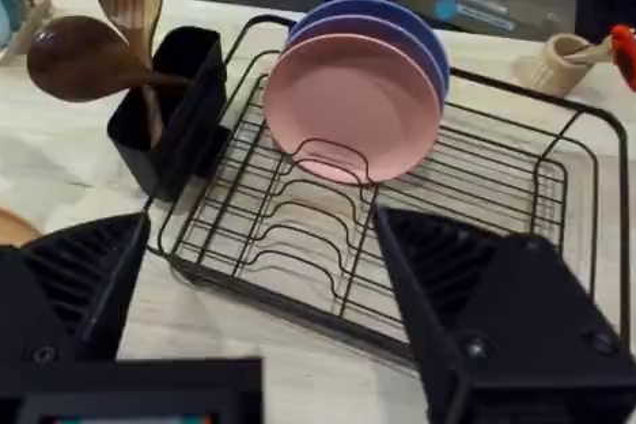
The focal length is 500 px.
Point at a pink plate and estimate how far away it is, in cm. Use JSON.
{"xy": [349, 95], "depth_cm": 49.8}
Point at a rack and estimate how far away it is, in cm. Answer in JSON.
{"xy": [268, 228], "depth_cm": 50.1}
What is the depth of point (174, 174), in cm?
47.7
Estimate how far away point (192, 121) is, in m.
0.48
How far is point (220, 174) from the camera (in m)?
0.56
